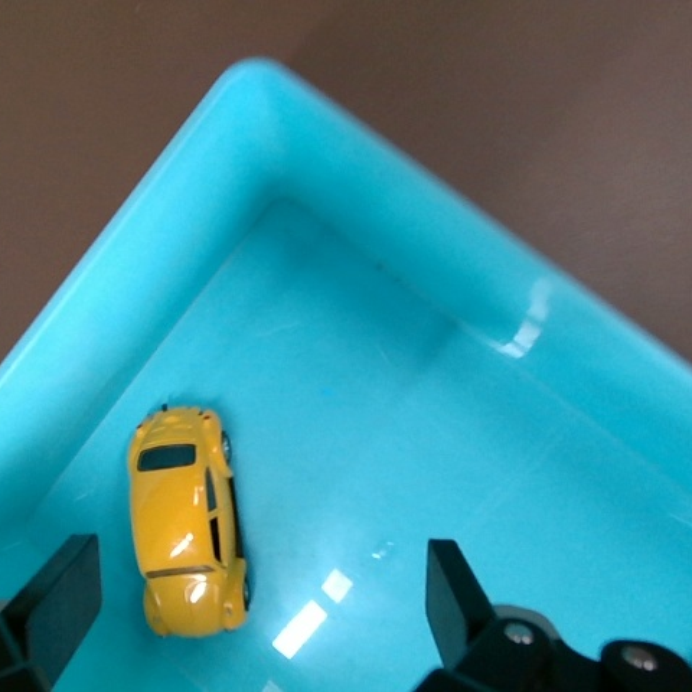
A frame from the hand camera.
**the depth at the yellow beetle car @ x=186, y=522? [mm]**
~240 mm

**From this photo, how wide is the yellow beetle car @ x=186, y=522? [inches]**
~1.9 in

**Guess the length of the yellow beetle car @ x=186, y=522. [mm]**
~106 mm

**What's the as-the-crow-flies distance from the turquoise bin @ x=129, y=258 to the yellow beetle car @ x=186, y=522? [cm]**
~11.5 cm

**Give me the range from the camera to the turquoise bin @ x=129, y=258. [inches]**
~7.9 in

